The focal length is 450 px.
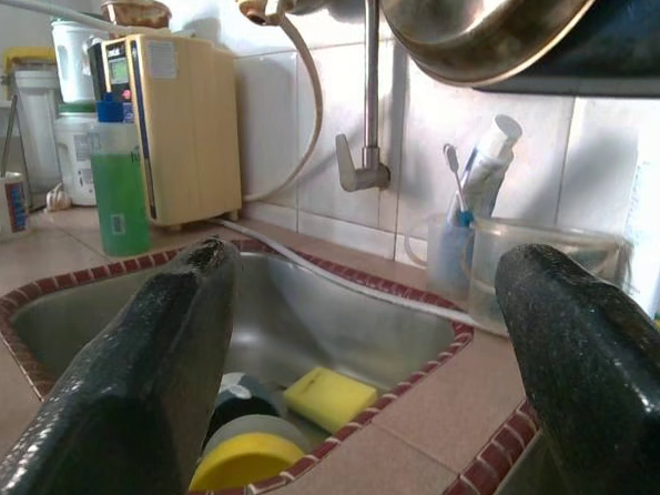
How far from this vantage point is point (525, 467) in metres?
0.276

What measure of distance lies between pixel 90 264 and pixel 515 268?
578mm

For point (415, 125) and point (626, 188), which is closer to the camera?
point (626, 188)

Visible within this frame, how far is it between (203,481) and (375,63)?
0.458 metres

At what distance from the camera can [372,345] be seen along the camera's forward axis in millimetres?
527

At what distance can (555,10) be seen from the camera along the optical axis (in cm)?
34.3

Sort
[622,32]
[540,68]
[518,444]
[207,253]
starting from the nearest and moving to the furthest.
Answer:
[207,253]
[518,444]
[622,32]
[540,68]

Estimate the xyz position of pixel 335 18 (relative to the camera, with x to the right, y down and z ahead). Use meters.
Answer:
(0.007, -0.304, 0.580)

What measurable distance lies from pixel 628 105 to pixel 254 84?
52.8 centimetres

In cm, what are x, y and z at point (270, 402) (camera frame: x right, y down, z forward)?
(-6.0, 15.5, 45.0)

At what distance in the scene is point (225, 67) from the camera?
0.688 metres

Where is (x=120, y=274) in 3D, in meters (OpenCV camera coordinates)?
(-0.264, 0.034, 0.558)

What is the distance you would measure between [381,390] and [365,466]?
28.2cm

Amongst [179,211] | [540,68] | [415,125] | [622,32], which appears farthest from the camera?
[179,211]

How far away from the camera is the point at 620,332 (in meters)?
0.064

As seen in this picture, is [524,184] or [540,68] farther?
[524,184]

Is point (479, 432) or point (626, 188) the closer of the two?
point (479, 432)

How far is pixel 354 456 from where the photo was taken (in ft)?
0.846

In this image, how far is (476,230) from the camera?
0.393 meters

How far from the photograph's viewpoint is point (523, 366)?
0.088 m

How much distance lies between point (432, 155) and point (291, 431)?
33.8 centimetres

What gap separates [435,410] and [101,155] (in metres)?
0.492

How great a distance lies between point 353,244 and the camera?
2.095 ft
